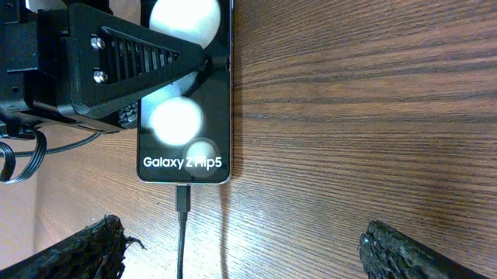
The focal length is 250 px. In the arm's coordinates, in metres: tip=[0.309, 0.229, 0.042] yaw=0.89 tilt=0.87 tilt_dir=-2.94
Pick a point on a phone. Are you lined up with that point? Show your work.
Phone: pixel (185, 112)
Where the gripper would land, going straight down: (313, 210)
Gap right in the picture ≈ -0.083 m
Gap up in the picture ≈ 0.059 m
Picture right, in the arm's axes = (cos(yaw), sin(yaw)) = (cos(0.89), sin(0.89)) = (0.629, 0.777)
Picture up, in the arm's axes = (-sin(yaw), cos(yaw)) = (-0.777, 0.629)
Move = gap right · picture right + gap up · picture up = -0.083 · (0.629, 0.777) + 0.059 · (-0.777, 0.629) = (-0.098, -0.027) m
New position = tip + move = (0.309, 0.229) + (-0.098, -0.027) = (0.211, 0.202) m
Length of the move = √((-0.098)² + (-0.027)²) = 0.102 m
Lined up (within 0.02 m)? 0.102 ≥ 0.02, so no
